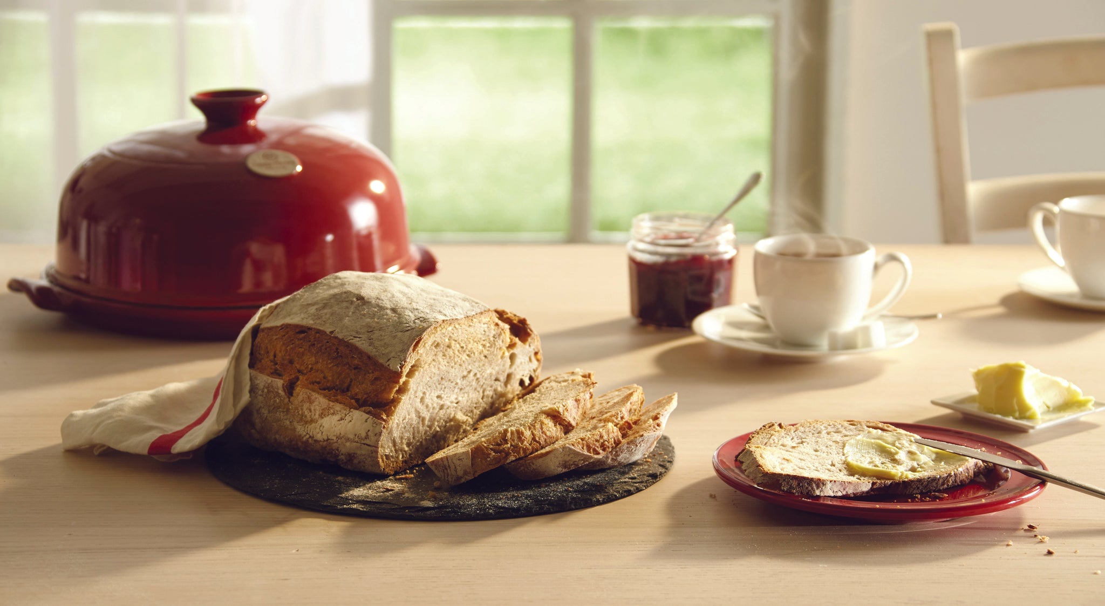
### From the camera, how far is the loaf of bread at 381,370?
99.3 cm

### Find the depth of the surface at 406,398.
99.5 cm

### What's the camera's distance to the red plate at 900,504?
90.5 cm

